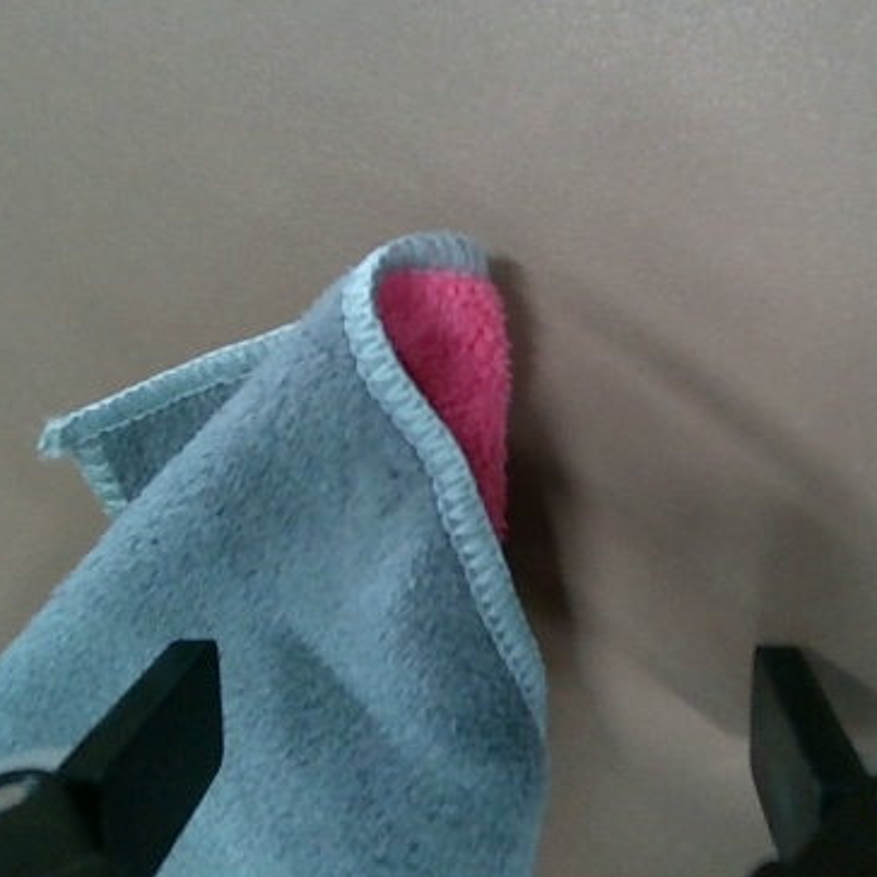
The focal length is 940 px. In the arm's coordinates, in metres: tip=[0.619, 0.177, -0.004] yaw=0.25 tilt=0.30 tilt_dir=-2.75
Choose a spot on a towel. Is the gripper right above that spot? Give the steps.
Towel: pixel (297, 485)
Spot straight below the gripper: (496, 665)
Gap right in the image ≈ -0.022 m
Gap up in the image ≈ 0.039 m
Image right, in the arm's axes = (cos(yaw), sin(yaw)) = (cos(0.25), sin(0.25)) = (0.969, 0.247)
Image up, in the arm's axes = (-sin(yaw), cos(yaw)) = (-0.247, 0.969)
Move = gap right × image right + gap up × image up = -0.022 × (0.969, 0.247) + 0.039 × (-0.247, 0.969) = (-0.031, 0.032) m
New position = tip + move = (0.619, 0.177) + (-0.031, 0.032) = (0.588, 0.209) m
Length of the move = √((-0.031)² + 0.032²) = 0.045 m
Lined up (within 0.02 m)? 0.045 ≥ 0.02, so no
